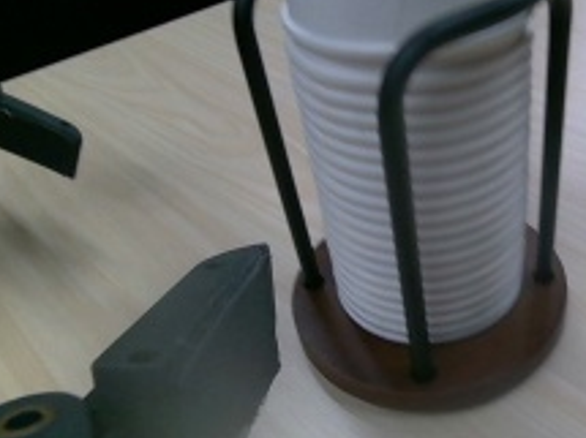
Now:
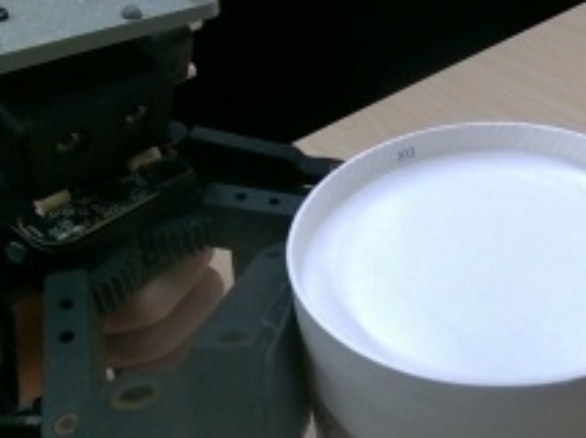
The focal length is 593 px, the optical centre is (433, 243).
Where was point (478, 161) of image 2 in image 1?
out of view
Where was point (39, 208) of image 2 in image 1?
out of view
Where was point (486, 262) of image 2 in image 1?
out of view
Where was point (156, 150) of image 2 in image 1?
out of view
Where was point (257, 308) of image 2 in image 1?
on the gripper
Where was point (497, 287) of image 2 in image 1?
out of view
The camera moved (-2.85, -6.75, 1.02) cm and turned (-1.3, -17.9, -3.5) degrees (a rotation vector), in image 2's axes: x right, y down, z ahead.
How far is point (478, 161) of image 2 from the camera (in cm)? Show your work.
In image 1: out of view, so can't triangulate
Depth by eye ≈ 9.1 cm
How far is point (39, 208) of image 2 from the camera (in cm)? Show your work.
In image 1: out of view, so can't triangulate
Depth by eye ≈ 15.5 cm
